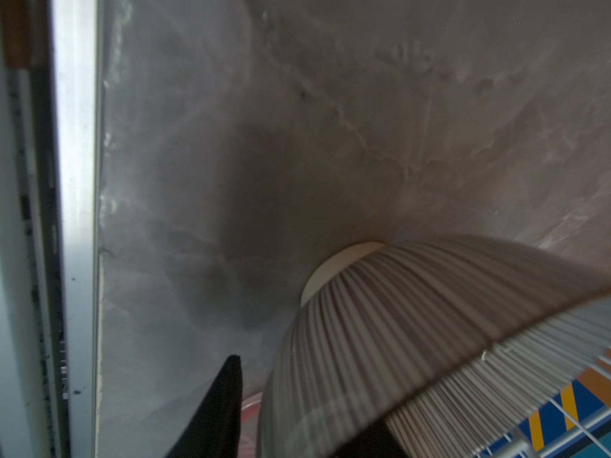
Need the closer of point column 132, row 194 and point column 481, row 199 to the camera. point column 132, row 194
Need the closer of point column 25, row 230 and point column 561, row 176 to the camera. point column 25, row 230
Need the closer of point column 327, row 157 and point column 500, row 127 to the camera. point column 327, row 157
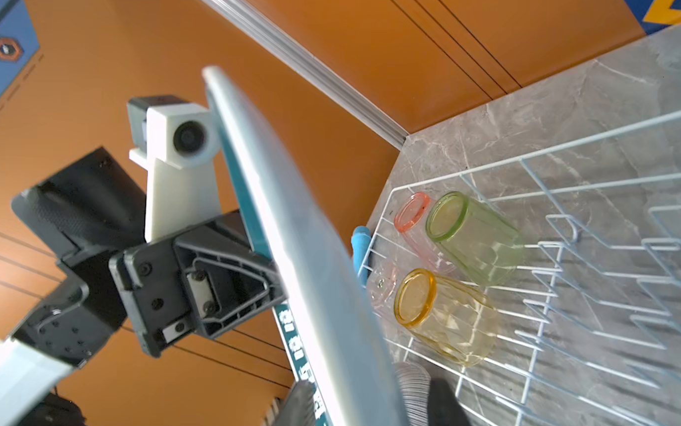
Need the closer of point column 295, row 304 and the yellow tumbler near column 444, row 316 to the camera. point column 295, row 304
Need the closer of point column 292, row 44 and point column 643, row 316 to the camera. point column 643, row 316
Need the closer of point column 620, row 221 and point column 463, row 35 to the camera. point column 620, row 221
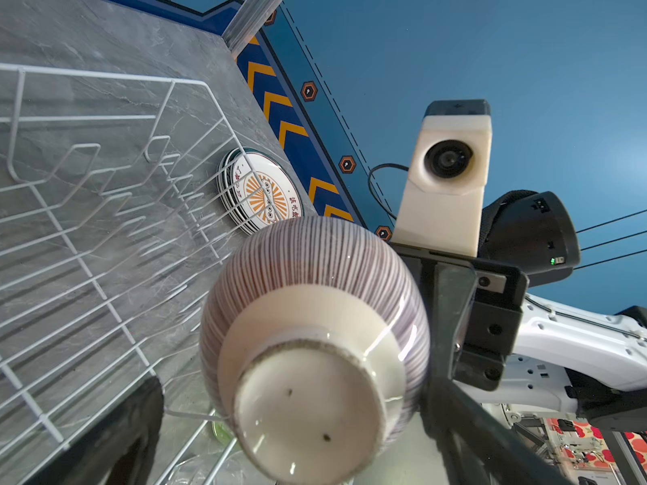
Need the closer of the blue wall strip near column 276, row 103 and point column 395, row 30 to the camera. point column 395, row 30
Need the closer of point column 323, row 73 and point column 120, row 288 to the camera. point column 120, row 288
Need the closer of point column 585, row 410 and point column 412, row 86 to the camera. point column 585, row 410
